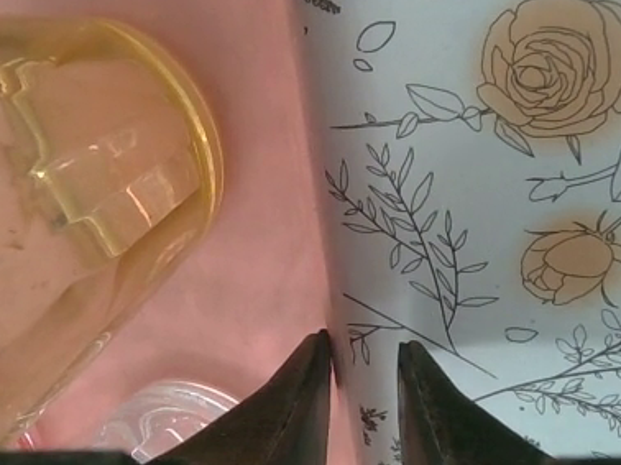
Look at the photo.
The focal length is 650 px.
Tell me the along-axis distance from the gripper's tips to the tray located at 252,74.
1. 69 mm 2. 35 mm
2
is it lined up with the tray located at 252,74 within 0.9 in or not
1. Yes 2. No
2
